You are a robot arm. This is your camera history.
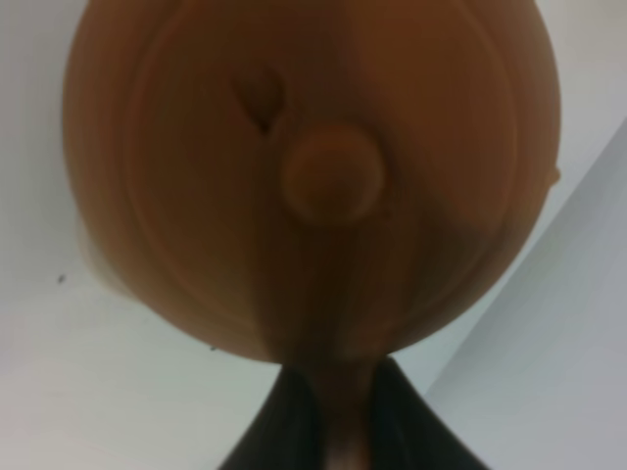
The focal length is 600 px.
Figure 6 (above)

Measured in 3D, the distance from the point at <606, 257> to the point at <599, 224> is 2.5 cm.
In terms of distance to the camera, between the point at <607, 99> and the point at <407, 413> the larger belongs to the point at <607, 99>.
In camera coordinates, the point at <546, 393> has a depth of 49.5 cm.
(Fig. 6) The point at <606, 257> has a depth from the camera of 45.6 cm.
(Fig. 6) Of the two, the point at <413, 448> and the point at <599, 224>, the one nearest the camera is the point at <413, 448>.
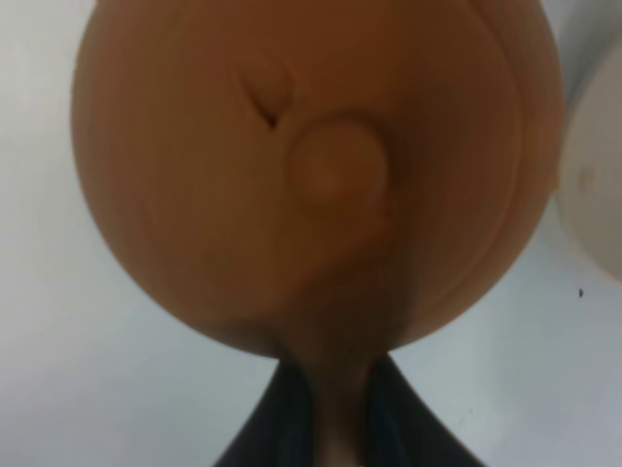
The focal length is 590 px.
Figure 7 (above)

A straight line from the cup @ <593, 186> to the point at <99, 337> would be 18.8 cm long.
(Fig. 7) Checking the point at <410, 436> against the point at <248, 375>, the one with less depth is the point at <410, 436>.
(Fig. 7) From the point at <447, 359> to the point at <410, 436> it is 16.1 cm.
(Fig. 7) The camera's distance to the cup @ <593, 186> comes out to 22.0 cm.
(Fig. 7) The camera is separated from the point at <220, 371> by 22.8 cm.
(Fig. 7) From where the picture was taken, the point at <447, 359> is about 23.9 cm away.
